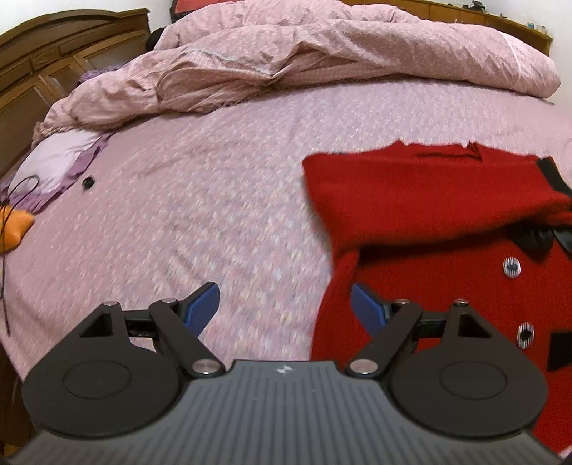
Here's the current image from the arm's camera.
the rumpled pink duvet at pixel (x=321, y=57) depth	556 mm
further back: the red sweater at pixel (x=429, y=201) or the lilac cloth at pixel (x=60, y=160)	the lilac cloth
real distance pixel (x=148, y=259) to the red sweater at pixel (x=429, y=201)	325 mm
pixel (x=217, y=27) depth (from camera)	880 mm
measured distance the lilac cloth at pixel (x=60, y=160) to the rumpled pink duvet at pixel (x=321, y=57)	737 mm
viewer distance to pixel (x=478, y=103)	488 mm
